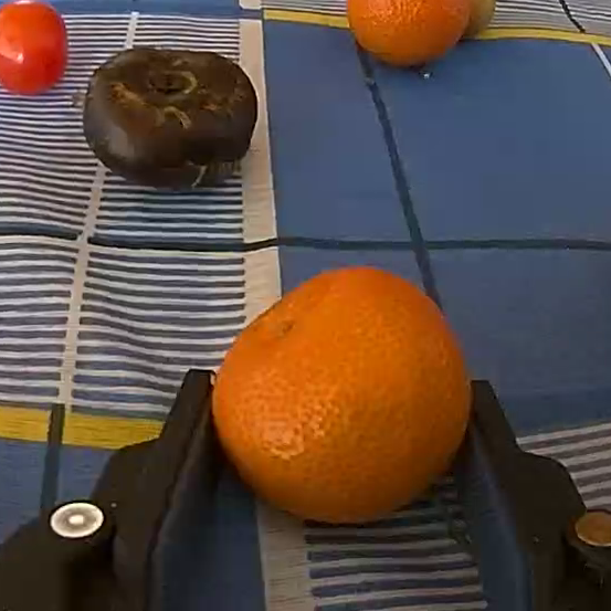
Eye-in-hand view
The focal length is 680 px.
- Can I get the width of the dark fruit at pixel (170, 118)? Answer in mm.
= 41
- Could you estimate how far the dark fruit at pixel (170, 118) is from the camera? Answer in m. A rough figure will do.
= 0.15
